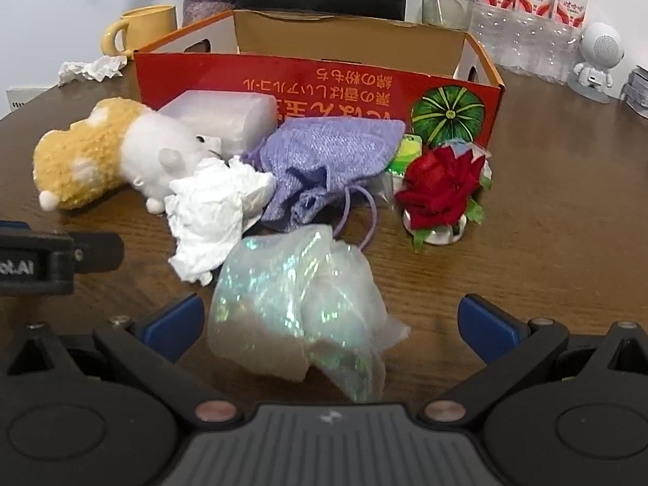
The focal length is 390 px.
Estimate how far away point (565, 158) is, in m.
0.34
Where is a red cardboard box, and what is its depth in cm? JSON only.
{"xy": [435, 80], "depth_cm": 28.1}
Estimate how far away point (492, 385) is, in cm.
6.3
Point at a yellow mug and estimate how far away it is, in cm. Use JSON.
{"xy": [143, 25], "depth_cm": 50.5}
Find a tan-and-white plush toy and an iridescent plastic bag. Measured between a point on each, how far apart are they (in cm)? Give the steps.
Tan-and-white plush toy: pixel (125, 141), depth: about 23.7 cm
Iridescent plastic bag: pixel (298, 300), depth: about 13.3 cm
Gap across the image: about 14.9 cm
Depth gap = 23.7 - 13.3 = 10.4 cm
Straight-line distance = sqrt(gap across the image^2 + depth gap^2) = sqrt(14.9^2 + 10.4^2) = 18.2 cm
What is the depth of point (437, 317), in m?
0.19
